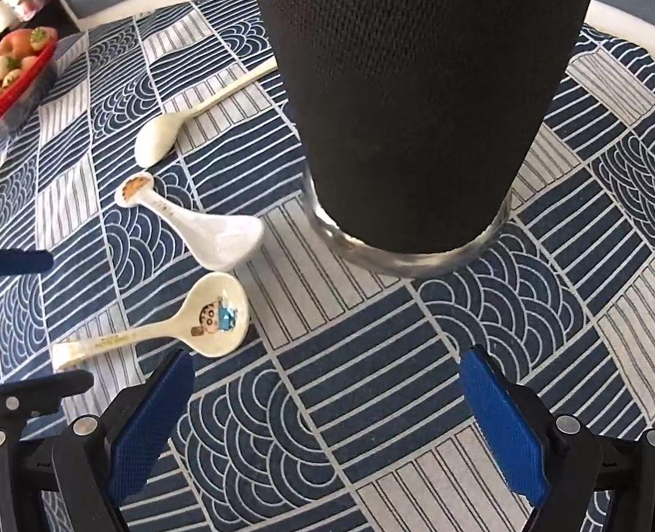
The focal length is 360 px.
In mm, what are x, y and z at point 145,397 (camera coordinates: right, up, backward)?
(-48, -35, -83)

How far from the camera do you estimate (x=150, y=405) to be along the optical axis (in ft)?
0.27

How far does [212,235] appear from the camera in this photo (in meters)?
0.19

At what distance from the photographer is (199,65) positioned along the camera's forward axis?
0.883 ft

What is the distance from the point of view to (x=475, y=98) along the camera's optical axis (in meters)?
0.08

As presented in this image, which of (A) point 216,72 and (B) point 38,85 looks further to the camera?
(B) point 38,85

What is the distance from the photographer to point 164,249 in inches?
7.96

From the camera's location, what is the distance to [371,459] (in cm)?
14.7

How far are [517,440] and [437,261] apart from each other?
0.11 metres

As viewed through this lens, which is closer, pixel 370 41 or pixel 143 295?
pixel 370 41

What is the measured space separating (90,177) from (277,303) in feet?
0.65

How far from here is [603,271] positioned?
0.16m

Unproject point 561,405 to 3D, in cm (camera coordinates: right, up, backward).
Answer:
(11.4, -6.9, -14.0)

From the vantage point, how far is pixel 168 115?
227mm

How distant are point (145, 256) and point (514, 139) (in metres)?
0.20

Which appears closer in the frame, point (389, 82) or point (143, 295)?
point (389, 82)

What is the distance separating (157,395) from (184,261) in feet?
0.40

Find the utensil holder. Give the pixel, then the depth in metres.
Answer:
(417,57), 0.068 metres
